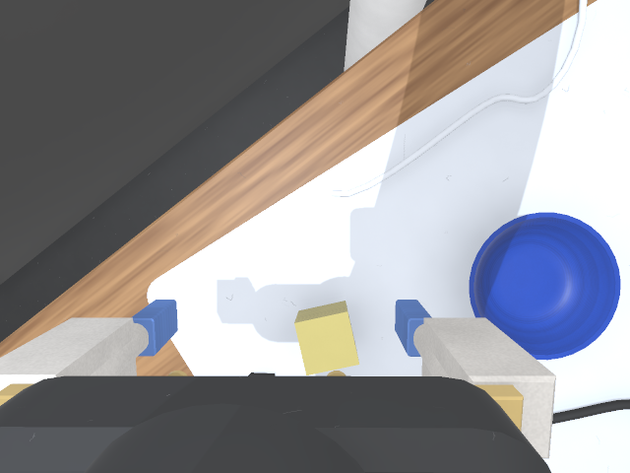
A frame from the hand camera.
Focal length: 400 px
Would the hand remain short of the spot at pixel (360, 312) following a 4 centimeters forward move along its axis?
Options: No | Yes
Yes
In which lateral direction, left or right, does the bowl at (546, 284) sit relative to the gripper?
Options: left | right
right
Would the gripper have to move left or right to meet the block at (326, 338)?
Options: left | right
right
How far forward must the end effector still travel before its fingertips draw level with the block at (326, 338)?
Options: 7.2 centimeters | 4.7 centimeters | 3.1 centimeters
7.2 centimeters
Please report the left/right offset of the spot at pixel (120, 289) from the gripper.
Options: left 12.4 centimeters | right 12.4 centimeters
left 12.4 centimeters
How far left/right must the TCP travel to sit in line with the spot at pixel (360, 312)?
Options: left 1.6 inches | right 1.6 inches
right 1.6 inches
